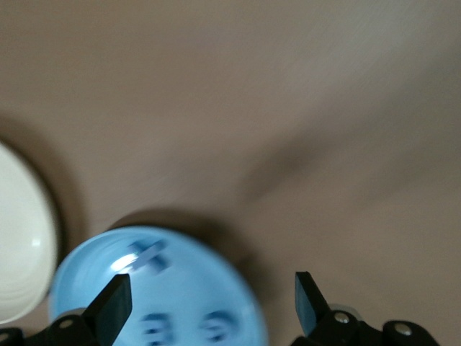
Would the blue plate at (80, 288) be on the right or left hand side of a person looking over the camera's shoulder?
Answer:
left
After exchanging the two side halves of this picture, would the right half contain the part of the blue plate at (80, 288)?
Answer:
yes
